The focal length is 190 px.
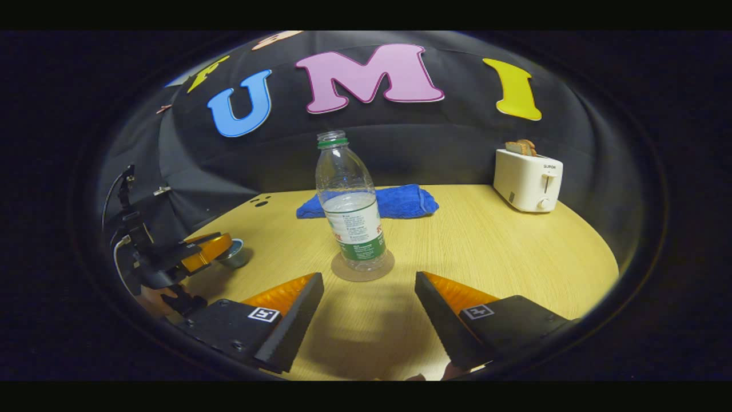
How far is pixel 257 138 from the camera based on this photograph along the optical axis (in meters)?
0.50

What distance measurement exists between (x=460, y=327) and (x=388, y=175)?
0.54 meters

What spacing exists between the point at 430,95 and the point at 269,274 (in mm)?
584

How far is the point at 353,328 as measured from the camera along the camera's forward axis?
0.16 metres

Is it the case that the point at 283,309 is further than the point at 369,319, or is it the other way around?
the point at 369,319

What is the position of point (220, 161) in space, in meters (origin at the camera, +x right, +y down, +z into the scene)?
(-0.643, -0.243, 0.580)

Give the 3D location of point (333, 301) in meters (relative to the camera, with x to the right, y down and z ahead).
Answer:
(-0.044, 0.133, 0.207)

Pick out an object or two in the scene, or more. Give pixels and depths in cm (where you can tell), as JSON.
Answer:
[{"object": "teacup", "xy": [234, 254]}, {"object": "coaster", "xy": [366, 276]}, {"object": "bottle", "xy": [350, 212], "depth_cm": 19.9}, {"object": "towel", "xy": [401, 201], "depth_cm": 44.4}, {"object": "toaster", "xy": [527, 180]}]

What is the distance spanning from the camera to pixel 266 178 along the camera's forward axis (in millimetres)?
642

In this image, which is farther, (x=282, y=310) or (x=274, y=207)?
(x=274, y=207)

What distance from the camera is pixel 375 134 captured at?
473mm

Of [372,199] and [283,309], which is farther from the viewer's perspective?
[372,199]

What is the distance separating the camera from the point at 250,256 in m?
0.33

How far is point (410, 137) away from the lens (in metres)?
0.46

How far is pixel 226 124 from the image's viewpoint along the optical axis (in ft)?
1.47

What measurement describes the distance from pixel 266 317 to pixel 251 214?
0.60 metres

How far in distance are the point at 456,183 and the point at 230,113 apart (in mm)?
847

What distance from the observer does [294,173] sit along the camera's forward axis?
608 millimetres
